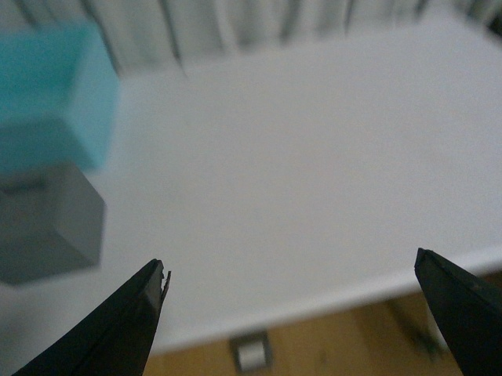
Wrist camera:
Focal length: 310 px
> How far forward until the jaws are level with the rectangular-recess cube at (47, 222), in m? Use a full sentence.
The forward offset of the rectangular-recess cube at (47, 222) from the gripper's fingertips along the tool axis is 0.149 m.
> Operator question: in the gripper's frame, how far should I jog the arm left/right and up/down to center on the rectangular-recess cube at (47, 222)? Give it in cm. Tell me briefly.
Go 19.0 cm to the left and 9.3 cm down.
